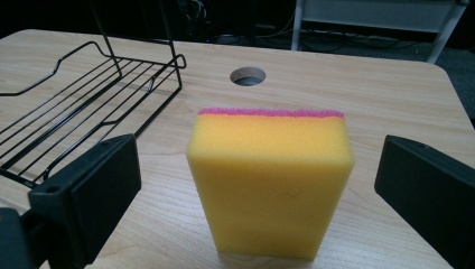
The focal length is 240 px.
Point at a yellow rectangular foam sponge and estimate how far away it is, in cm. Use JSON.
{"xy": [271, 160], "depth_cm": 10.0}
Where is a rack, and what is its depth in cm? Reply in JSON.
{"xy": [91, 111], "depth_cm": 30.8}
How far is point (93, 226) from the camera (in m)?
0.064
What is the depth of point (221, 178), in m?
0.109
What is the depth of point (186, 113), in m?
0.292
